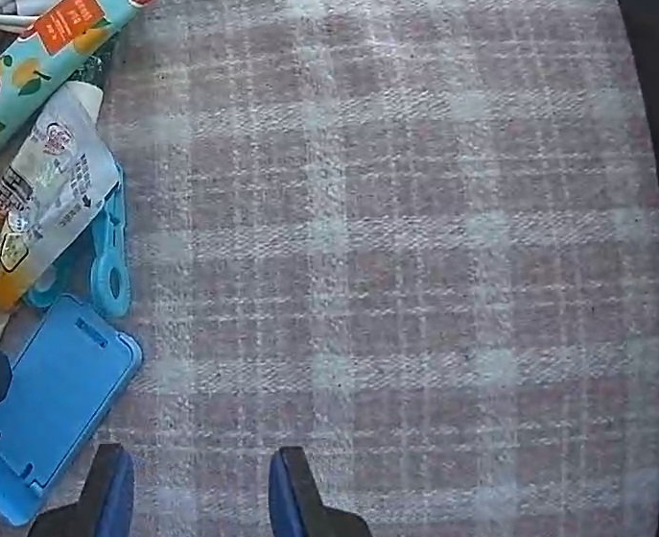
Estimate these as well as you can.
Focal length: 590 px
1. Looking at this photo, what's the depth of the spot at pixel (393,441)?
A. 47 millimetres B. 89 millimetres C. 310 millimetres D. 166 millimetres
D
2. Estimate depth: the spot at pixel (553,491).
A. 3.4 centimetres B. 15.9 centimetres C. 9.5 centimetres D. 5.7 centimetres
B
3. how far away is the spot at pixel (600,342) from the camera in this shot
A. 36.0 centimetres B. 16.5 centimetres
B
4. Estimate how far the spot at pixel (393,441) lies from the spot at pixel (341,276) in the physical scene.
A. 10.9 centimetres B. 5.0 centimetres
B
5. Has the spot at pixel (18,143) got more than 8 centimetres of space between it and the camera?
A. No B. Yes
B
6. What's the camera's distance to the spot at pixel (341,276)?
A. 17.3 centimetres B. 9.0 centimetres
A
